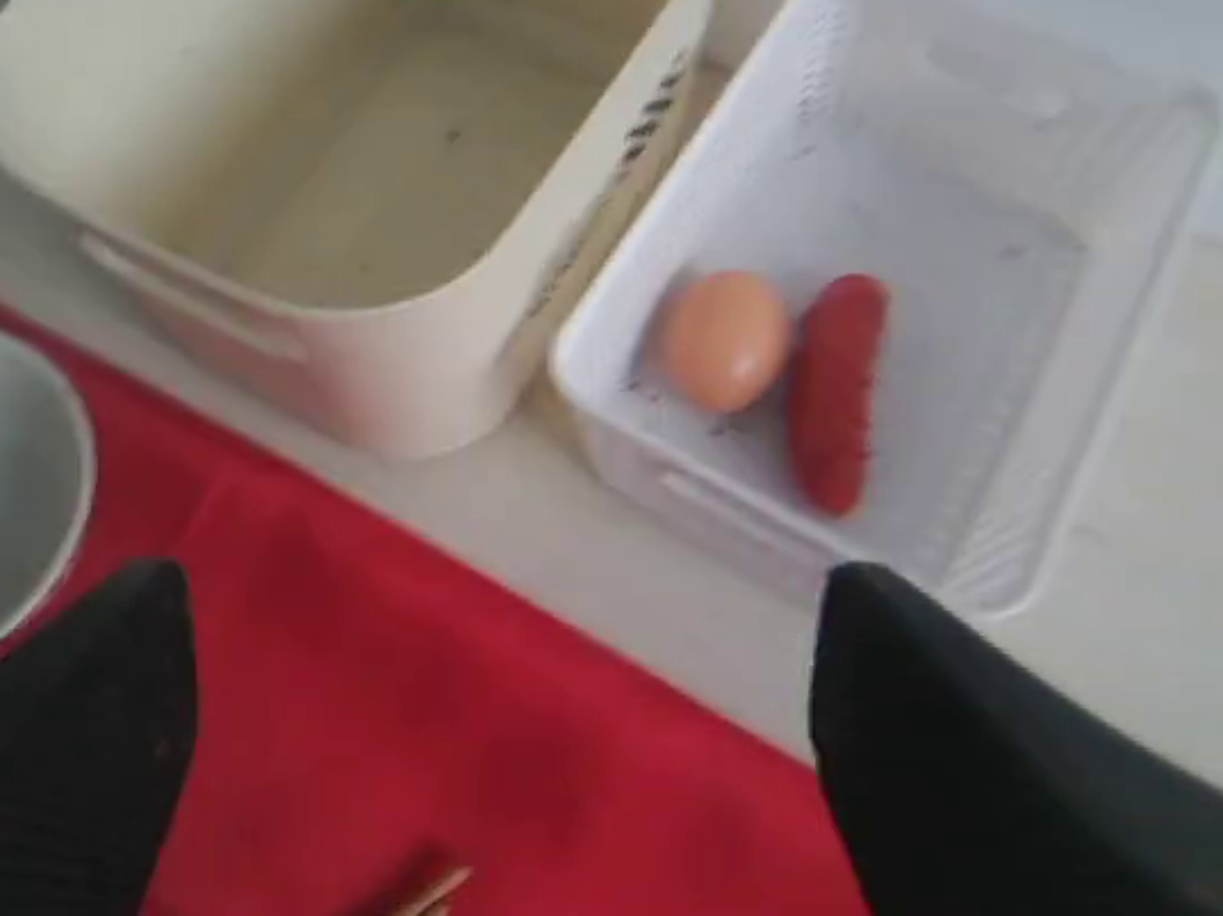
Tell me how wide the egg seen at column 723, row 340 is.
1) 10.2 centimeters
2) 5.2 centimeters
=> 2
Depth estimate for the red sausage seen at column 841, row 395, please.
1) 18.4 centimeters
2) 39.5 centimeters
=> 2
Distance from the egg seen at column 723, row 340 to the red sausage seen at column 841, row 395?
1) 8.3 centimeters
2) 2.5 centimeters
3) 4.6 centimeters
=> 3
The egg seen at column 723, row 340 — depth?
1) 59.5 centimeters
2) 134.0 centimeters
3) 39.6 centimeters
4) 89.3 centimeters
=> 3
